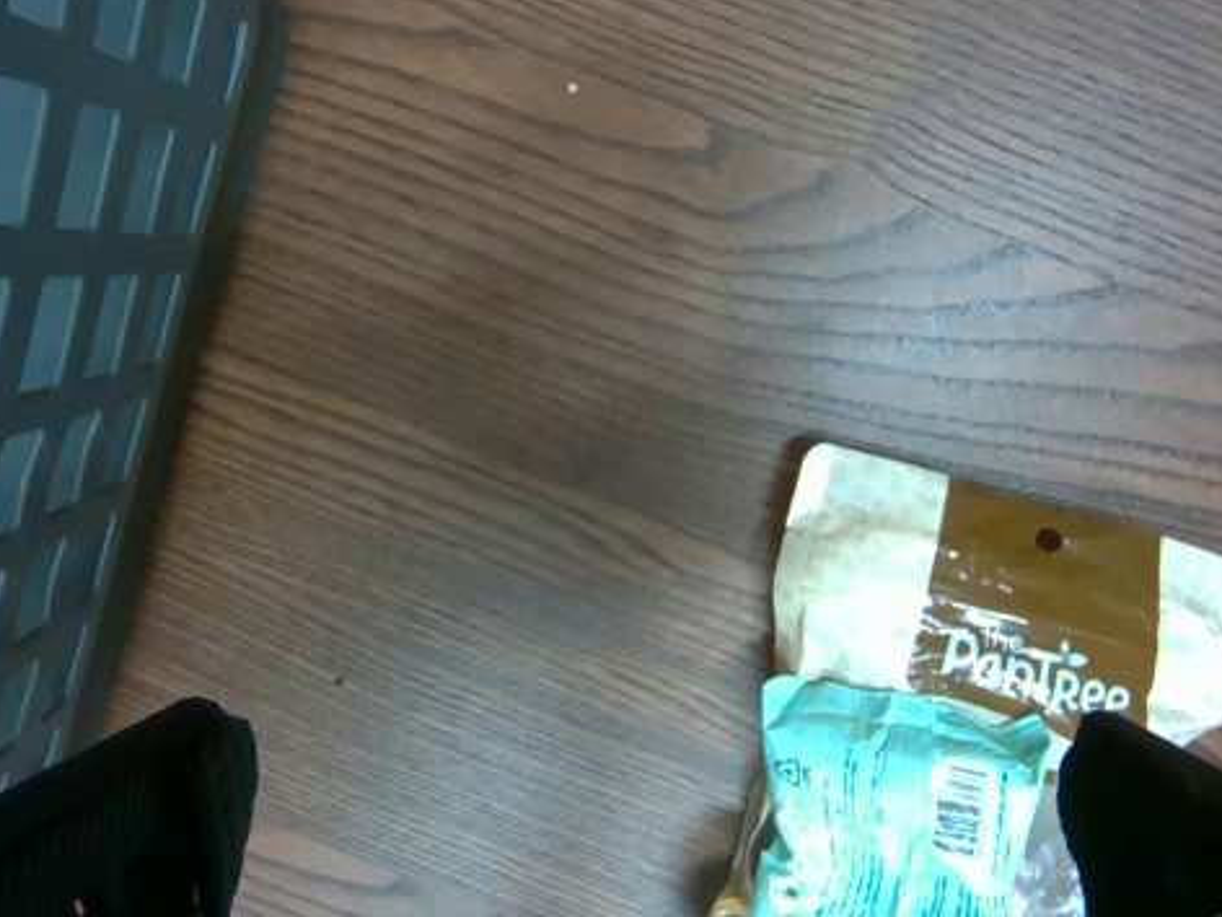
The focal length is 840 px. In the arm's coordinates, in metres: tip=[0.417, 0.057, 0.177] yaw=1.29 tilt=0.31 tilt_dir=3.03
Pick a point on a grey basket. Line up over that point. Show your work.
Grey basket: at (34, 138)
Going straight down, the gripper lands at: (672, 472)
Error right in the image ≈ -0.115 m
Error up in the image ≈ 0.080 m
Image right, in the arm's axes = (cos(yaw), sin(yaw)) = (cos(1.29), sin(1.29)) = (0.277, 0.961)
Image up, in the arm's axes = (-sin(yaw), cos(yaw)) = (-0.961, 0.277)
Move = error right × image right + error up × image up = -0.115 × (0.277, 0.961) + 0.080 × (-0.961, 0.277) = (-0.109, -0.088) m
Target = tip + move = (0.417, 0.057) + (-0.109, -0.088) = (0.308, -0.031) m
Distance to move = √((-0.109)² + (-0.088)²) = 0.140 m
Lined up before the move (within 0.02 m)? 0.140 ≥ 0.02, so no
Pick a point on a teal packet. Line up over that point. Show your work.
Teal packet: at (904, 778)
Going straight down, the gripper lands at: (672, 472)
Error right in the image ≈ 0.068 m
Error up in the image ≈ -0.077 m
Image right, in the arm's axes = (cos(yaw), sin(yaw)) = (cos(1.29), sin(1.29)) = (0.277, 0.961)
Image up, in the arm's axes = (-sin(yaw), cos(yaw)) = (-0.961, 0.277)
Move = error right × image right + error up × image up = 0.068 × (0.277, 0.961) + (-0.077) × (-0.961, 0.277) = (0.093, 0.044) m
Target = tip + move = (0.417, 0.057) + (0.093, 0.044) = (0.510, 0.101) m
Distance to move = √(0.093² + 0.044²) = 0.103 m
Lined up before the move (within 0.02 m)? 0.103 ≥ 0.02, so no
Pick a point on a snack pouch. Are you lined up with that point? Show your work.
Snack pouch: at (979, 597)
Going straight down, the gripper lands at: (672, 472)
Error right in the image ≈ 0.091 m
Error up in the image ≈ -0.029 m
Image right, in the arm's axes = (cos(yaw), sin(yaw)) = (cos(1.29), sin(1.29)) = (0.277, 0.961)
Image up, in the arm's axes = (-sin(yaw), cos(yaw)) = (-0.961, 0.277)
Move = error right × image right + error up × image up = 0.091 × (0.277, 0.961) + (-0.029) × (-0.961, 0.277) = (0.053, 0.079) m
Target = tip + move = (0.417, 0.057) + (0.053, 0.079) = (0.470, 0.136) m
Distance to move = √(0.053² + 0.079²) = 0.095 m
Lined up (within 0.02 m)? 0.095 ≥ 0.02, so no
